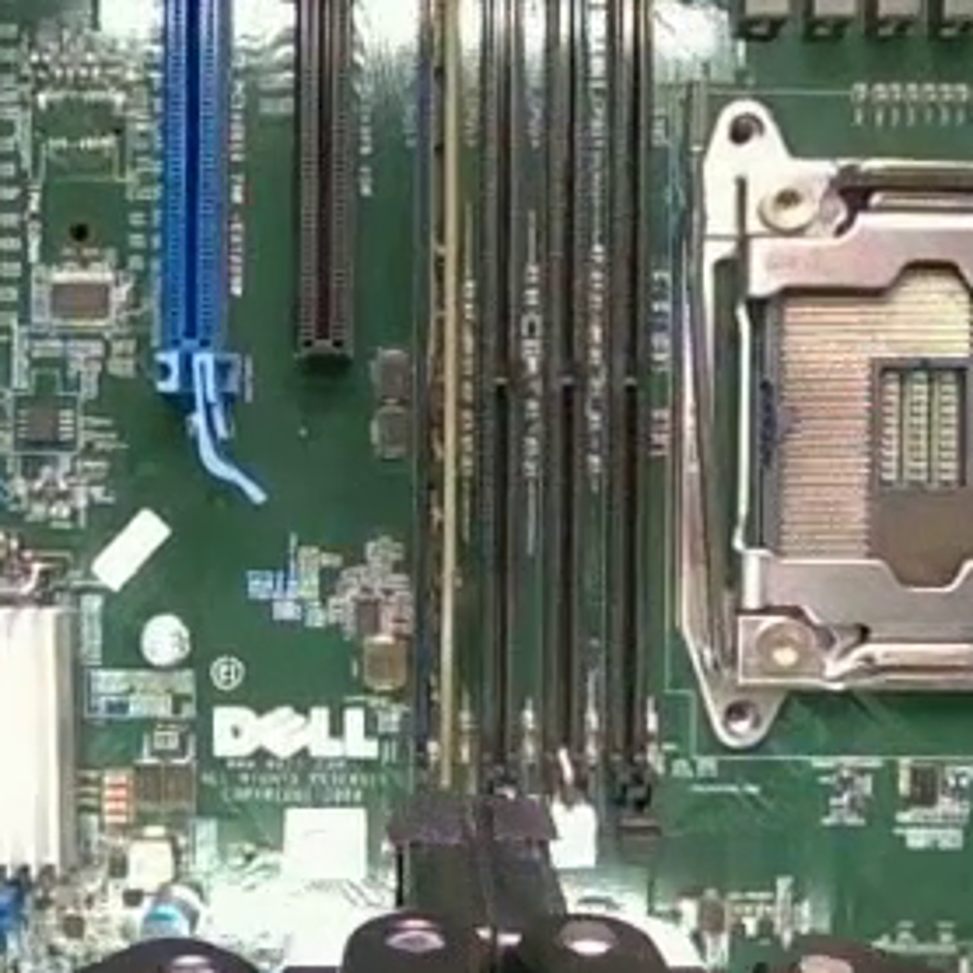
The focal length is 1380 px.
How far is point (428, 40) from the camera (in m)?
0.222
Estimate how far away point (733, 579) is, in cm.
22.1
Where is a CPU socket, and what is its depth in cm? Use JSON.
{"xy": [918, 341], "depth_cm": 22.1}
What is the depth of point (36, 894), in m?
0.224
